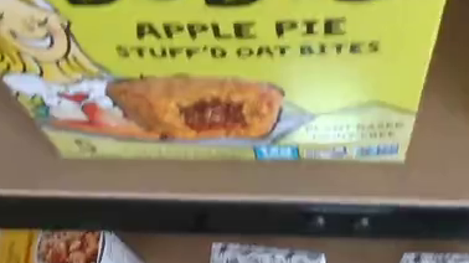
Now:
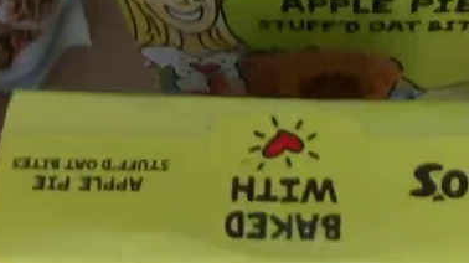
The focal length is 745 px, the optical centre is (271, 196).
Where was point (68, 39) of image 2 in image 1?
out of view
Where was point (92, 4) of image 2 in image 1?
out of view
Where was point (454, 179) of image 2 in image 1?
out of view
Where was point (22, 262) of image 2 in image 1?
out of view
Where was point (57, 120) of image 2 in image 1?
out of view
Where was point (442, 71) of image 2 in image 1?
out of view
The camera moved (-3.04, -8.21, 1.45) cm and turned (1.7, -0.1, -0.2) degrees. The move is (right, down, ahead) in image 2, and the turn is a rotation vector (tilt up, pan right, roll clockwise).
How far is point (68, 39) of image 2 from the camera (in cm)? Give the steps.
Same point in image 1: out of view, so can't triangulate
Estimated depth ≈ 37.4 cm
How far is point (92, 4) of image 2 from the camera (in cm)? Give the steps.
Same point in image 1: out of view, so can't triangulate
Estimated depth ≈ 38.6 cm
